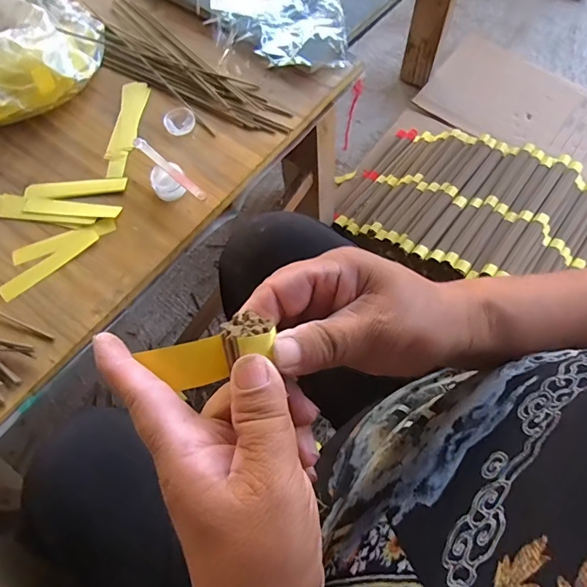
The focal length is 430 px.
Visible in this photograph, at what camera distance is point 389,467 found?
0.230 metres

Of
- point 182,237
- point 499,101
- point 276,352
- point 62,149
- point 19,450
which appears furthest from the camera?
point 499,101

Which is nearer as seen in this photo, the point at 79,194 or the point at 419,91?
the point at 79,194

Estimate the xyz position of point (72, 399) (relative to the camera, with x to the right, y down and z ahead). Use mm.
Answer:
(-428, 205, 826)

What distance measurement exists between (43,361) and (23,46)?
357 mm

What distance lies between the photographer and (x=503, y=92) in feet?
3.445

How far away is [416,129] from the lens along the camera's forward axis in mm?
1018

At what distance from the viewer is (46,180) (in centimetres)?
49.8

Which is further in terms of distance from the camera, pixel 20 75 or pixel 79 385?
pixel 79 385

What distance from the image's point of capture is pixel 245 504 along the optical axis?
14.9cm

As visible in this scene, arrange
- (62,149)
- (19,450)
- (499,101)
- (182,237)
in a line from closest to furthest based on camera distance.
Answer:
(182,237)
(62,149)
(19,450)
(499,101)

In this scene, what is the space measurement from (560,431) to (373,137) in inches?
38.88

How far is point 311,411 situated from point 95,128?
0.489 m

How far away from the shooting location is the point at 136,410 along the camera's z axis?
17.0 centimetres

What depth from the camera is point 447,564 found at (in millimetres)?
160

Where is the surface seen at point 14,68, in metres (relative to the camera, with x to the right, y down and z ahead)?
(-0.319, -0.257, 0.487)

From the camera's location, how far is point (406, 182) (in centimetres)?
87.0

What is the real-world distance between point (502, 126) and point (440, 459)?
3.494ft

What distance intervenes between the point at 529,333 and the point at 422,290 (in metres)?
0.079

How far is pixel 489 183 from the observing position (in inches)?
33.49

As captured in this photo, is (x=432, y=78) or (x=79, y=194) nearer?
(x=79, y=194)

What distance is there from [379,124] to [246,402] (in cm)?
102.1

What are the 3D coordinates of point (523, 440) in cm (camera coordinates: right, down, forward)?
(9.8, 6.2, 18.2)
